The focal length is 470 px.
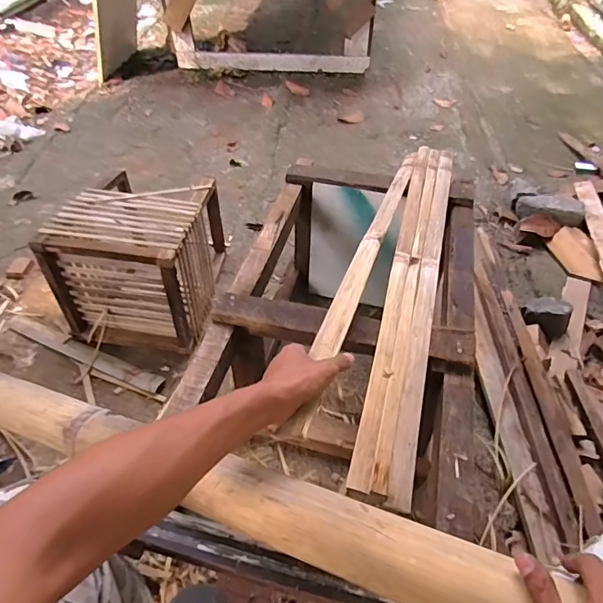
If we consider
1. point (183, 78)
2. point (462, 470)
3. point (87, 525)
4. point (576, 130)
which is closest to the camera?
point (87, 525)

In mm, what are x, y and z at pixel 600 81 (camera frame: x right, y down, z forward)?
(1362, -1001, 2142)

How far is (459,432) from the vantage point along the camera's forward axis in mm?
624

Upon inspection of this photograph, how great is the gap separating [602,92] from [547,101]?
238 mm

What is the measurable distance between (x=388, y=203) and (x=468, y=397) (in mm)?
412

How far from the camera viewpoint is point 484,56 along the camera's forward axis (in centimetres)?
241.7

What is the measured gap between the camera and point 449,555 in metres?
0.415

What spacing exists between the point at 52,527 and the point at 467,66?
262.9cm

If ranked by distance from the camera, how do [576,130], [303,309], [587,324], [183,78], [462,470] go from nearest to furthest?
[462,470] → [303,309] → [587,324] → [576,130] → [183,78]

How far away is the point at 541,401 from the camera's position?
0.964 meters

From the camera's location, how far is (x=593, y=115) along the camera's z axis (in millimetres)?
1948

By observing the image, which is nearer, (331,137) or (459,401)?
(459,401)

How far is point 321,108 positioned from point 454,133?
589 millimetres

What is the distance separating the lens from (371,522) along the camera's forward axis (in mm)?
446

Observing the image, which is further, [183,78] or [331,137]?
[183,78]

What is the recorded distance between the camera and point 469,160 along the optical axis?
69.99 inches

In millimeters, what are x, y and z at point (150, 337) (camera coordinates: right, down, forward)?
(-367, 87, 1145)

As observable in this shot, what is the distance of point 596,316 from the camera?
3.911 feet

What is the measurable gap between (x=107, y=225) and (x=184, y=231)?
0.194 metres

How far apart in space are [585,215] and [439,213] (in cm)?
75.8

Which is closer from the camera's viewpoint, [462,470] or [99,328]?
[462,470]

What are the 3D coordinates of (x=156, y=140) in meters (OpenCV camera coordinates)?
(-0.585, -0.648, 1.894)

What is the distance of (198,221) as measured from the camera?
3.567ft
